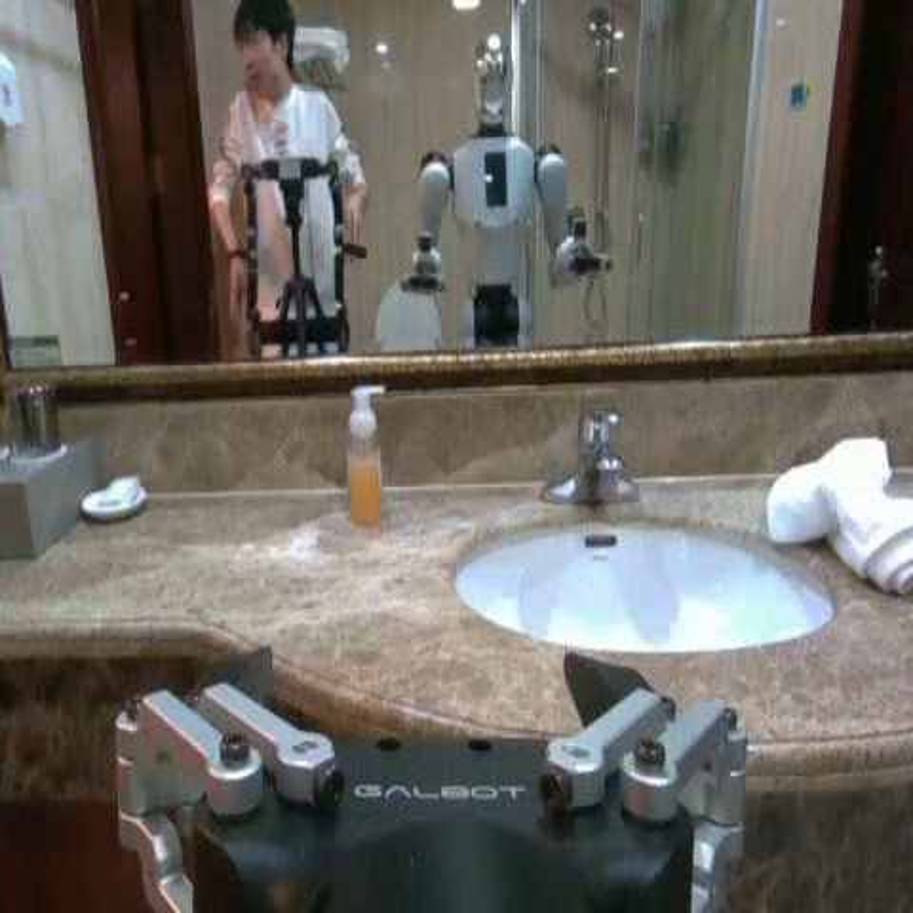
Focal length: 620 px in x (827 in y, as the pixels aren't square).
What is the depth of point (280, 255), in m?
1.892
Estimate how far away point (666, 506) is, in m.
0.867
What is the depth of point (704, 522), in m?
0.809
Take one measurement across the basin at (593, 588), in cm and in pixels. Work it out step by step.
True size ≈ 39.4 cm
Opposite edges: (457, 588), (824, 588)
Size in the image = 824 − 457 = 367 px
